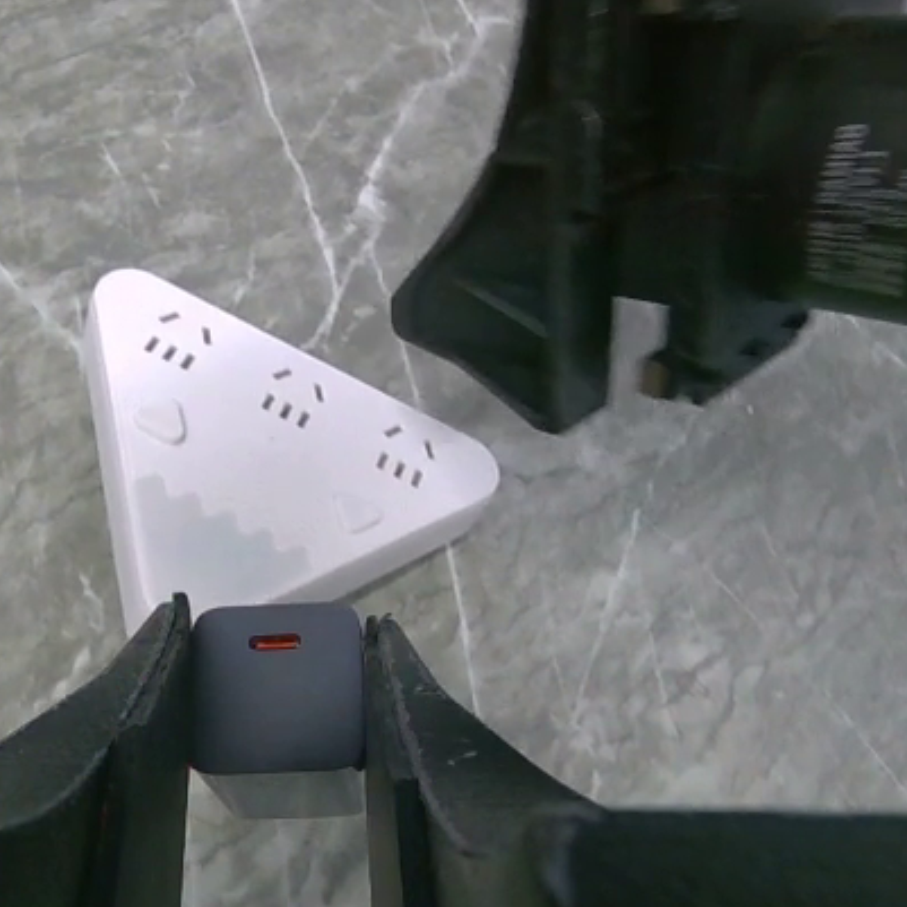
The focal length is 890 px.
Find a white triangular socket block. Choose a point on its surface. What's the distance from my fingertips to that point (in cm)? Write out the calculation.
Where the fingertips would meet: pixel (289, 633), depth ~ 14.9 cm
White triangular socket block: pixel (265, 478), depth ~ 27.1 cm
Ahead = object depth - fingertip depth = 27.1 - 14.9 = 12.2 cm
Right of the fingertips ~ -1.2 cm
Down from the fingertips ~ -3.3 cm
Distance = sqrt(ahead**2 + right**2 + down**2) = sqrt(12.2**2 + (-1.2)**2 + (-3.3)**2) = 12.7 cm
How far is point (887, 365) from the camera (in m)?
0.417
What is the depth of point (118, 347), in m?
0.280
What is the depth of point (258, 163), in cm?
36.6
